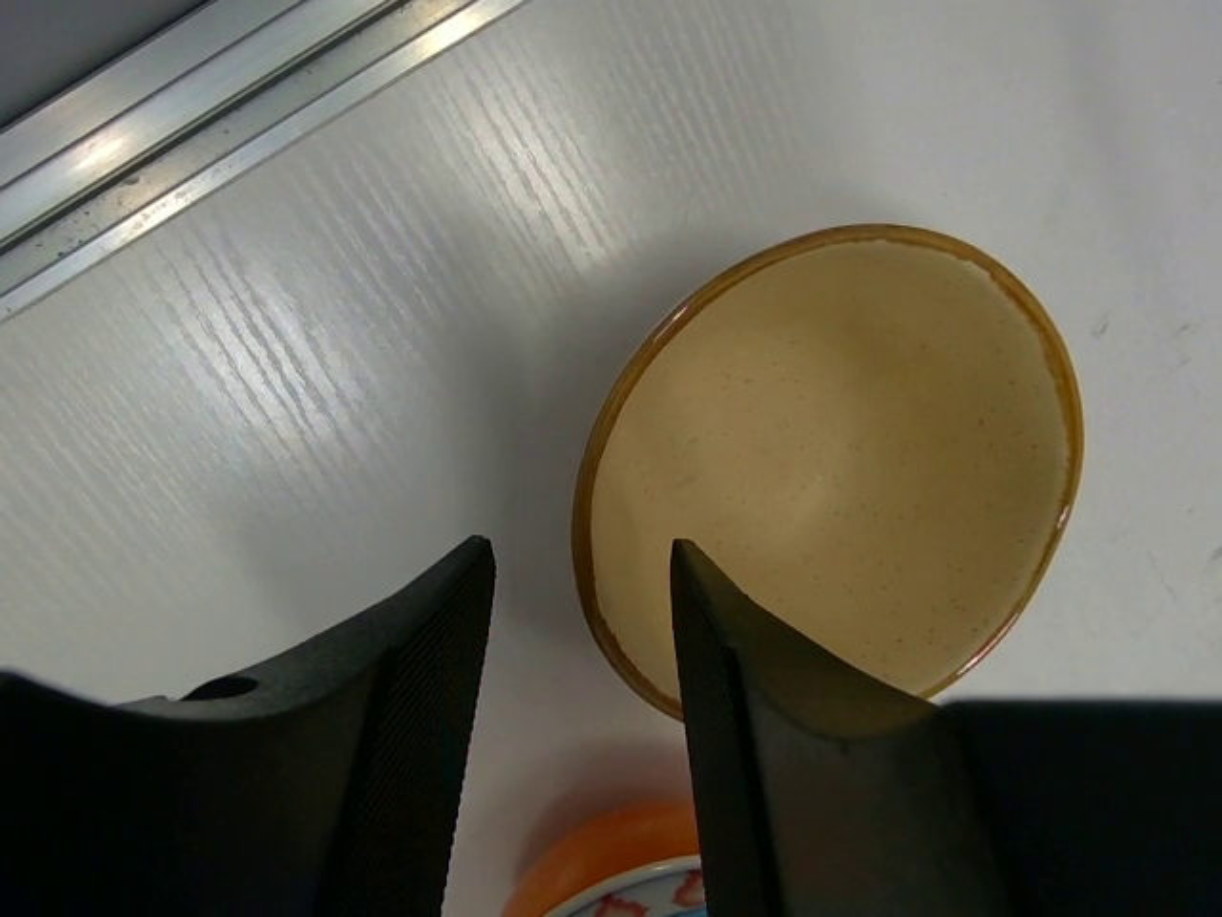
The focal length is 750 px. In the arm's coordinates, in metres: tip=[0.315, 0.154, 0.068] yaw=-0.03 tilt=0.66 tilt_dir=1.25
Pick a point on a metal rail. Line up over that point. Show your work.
Metal rail: at (231, 115)
Spot straight below the gripper: (578, 552)
Gap right in the image ≈ -0.075 m
Gap up in the image ≈ 0.092 m
Image right, in the arm's axes = (cos(yaw), sin(yaw)) = (cos(-0.03), sin(-0.03)) = (1.000, -0.030)
Image up, in the arm's axes = (-sin(yaw), cos(yaw)) = (0.030, 1.000)
Move = gap right × image right + gap up × image up = -0.075 × (1.000, -0.030) + 0.092 × (0.030, 1.000) = (-0.072, 0.094) m
Target = tip + move = (0.315, 0.154) + (-0.072, 0.094) = (0.243, 0.248) m
Distance to move = √((-0.072)² + 0.094²) = 0.118 m
Lined up before moving (within 0.02 m)? 0.118 ≥ 0.02, so no
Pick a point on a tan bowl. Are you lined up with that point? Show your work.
Tan bowl: at (842, 457)
Spot straight below the gripper: (578, 552)
Gap right in the image ≈ 0.083 m
Gap up in the image ≈ 0.004 m
Image right, in the arm's axes = (cos(yaw), sin(yaw)) = (cos(-0.03), sin(-0.03)) = (1.000, -0.030)
Image up, in the arm's axes = (-sin(yaw), cos(yaw)) = (0.030, 1.000)
Move = gap right × image right + gap up × image up = 0.083 × (1.000, -0.030) + 0.004 × (0.030, 1.000) = (0.083, 0.002) m
Target = tip + move = (0.315, 0.154) + (0.083, 0.002) = (0.398, 0.156) m
Distance to move = √(0.083² + 0.002²) = 0.083 m
Lined up (within 0.02 m)? 0.083 ≥ 0.02, so no
